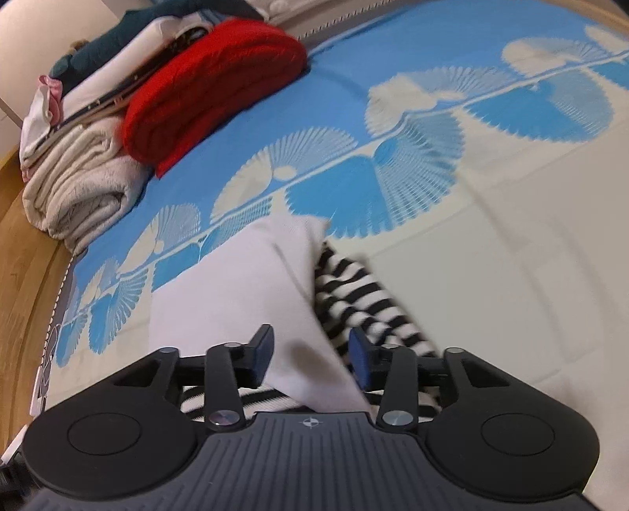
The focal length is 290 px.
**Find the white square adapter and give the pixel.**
white square adapter not found

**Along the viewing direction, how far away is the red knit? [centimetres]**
64.0 centimetres

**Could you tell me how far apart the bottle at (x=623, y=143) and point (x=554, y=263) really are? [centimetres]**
not in this picture

